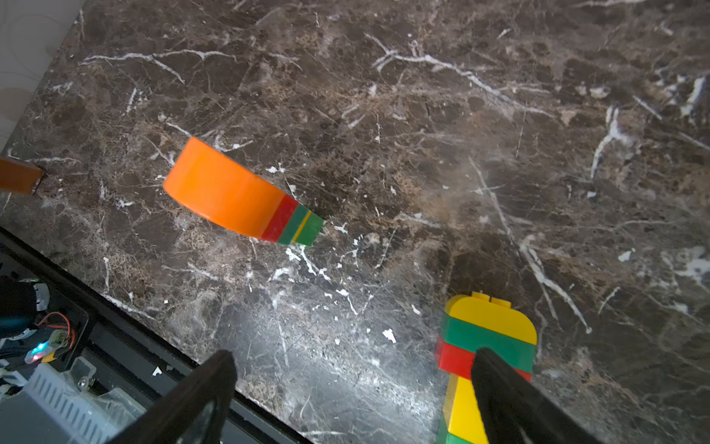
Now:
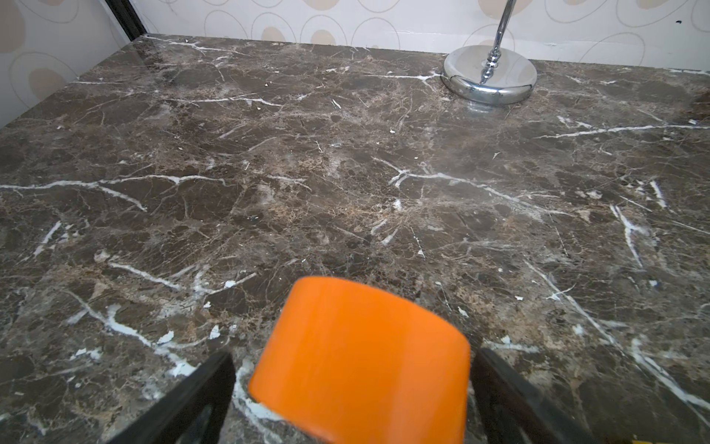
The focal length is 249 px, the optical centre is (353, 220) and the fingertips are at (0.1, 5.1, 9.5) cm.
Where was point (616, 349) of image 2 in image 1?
[508, 238]
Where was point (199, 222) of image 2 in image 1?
[217, 95]
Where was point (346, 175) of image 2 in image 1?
[335, 55]
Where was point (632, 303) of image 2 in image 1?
[553, 208]
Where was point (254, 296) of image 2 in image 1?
[250, 157]
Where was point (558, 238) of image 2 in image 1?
[518, 139]
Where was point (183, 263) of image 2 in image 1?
[208, 128]
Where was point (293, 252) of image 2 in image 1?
[279, 127]
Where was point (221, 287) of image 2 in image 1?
[231, 148]
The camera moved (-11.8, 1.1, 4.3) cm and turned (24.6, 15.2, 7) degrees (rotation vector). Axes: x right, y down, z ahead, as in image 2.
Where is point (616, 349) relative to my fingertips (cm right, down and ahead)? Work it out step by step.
Same point in image 1: (508, 238)
Lens distortion: small
Without the rotation = (508, 238) rotated by (-24.6, -15.2, -7) degrees = (446, 331)
Shift in x = 446 - 616 = -170 px
Pixels from centre = 446 - 353 = 93 px
Depth = (focal length × move right - pixels from centre × move ahead) / shift = (249 × (-11.8) - 93 × 4.3) / (-170) = (-2938.2 - 399.9) / (-170) = -3338.1 / (-170) = 19.6 cm
Right of the camera ≈ 20.8 cm
Down from the camera ≈ 9.4 cm
Offset = (right, down, depth) - fingertips = (20.8, 9.4, 19.6) - (0.1, 5.1, 9.5) = (20.7, 4.3, 10.1) cm
If I closed now, would that point be between the fingertips? no
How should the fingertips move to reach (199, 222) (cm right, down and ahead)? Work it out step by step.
Same point in image 1: (217, 95)
Lens distortion: small
Without the rotation = (217, 95) rotated by (-24.6, -15.2, -7) degrees = (126, 222)
Shift in x = 126 - 199 = -73 px
Pixels from centre = 126 - 353 = -227 px
Depth = (focal length × move right - pixels from centre × move ahead) / shift = (249 × (-11.8) - (-227) × 4.3) / (-73) = (-2938.2 - (-976.1)) / (-73) = -1962.1 / (-73) = 26.9 cm
Right of the camera = (x - centre x) × depth / focal length = (199 - 353) × 26.9 / 249 = -16.6 cm
Down from the camera = (y - centre y) × depth / focal length = (222 - 220) × 26.9 / 249 = 0.2 cm
Offset = (right, down, depth) - fingertips = (-16.6, 0.2, 26.9) - (0.1, 5.1, 9.5) = (-16.7, -4.9, 17.4) cm
If I closed now, would that point be between the fingertips? no
